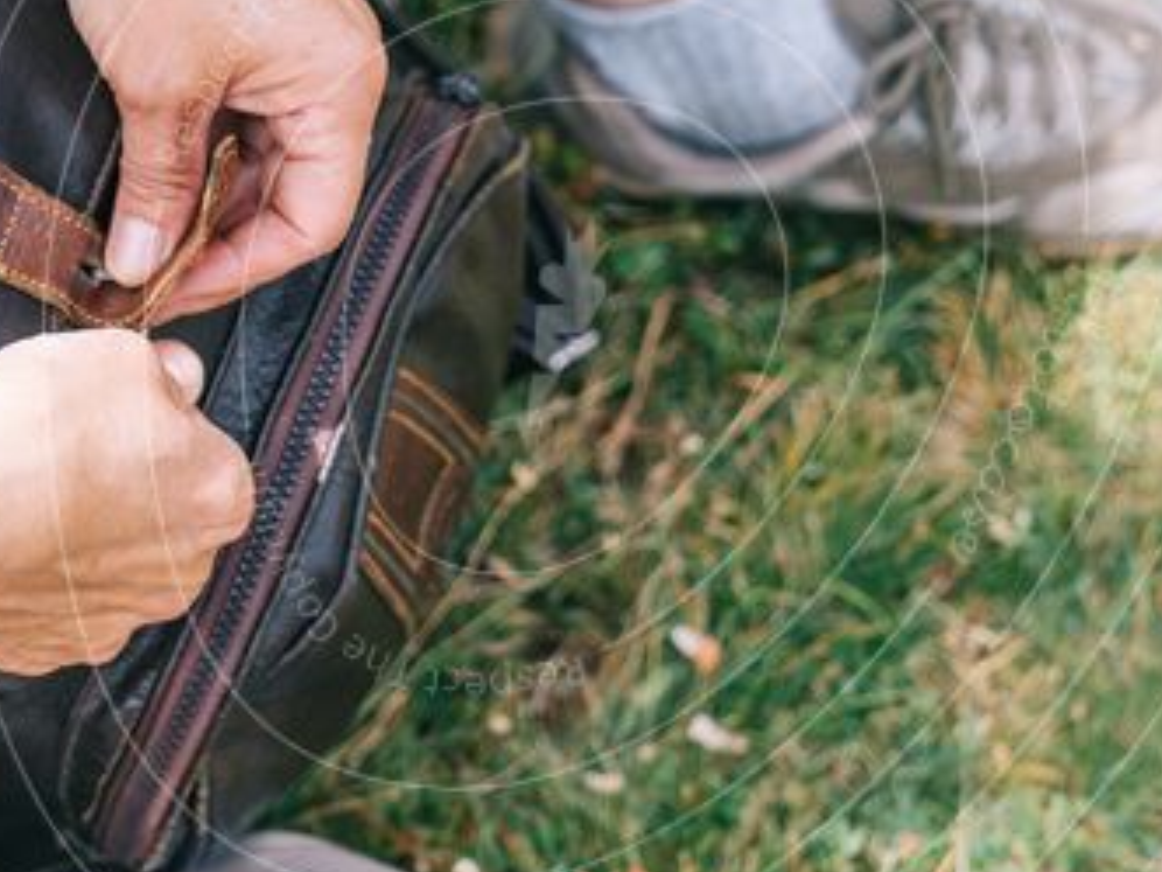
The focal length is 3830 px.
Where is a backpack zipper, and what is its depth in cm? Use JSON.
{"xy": [278, 509], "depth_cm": 109.3}
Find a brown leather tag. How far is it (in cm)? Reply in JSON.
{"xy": [29, 225], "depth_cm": 104.5}
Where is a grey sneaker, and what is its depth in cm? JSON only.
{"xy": [995, 99], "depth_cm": 127.7}
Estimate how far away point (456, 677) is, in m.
1.286
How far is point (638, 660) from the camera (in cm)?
129.2
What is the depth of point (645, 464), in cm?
130.4
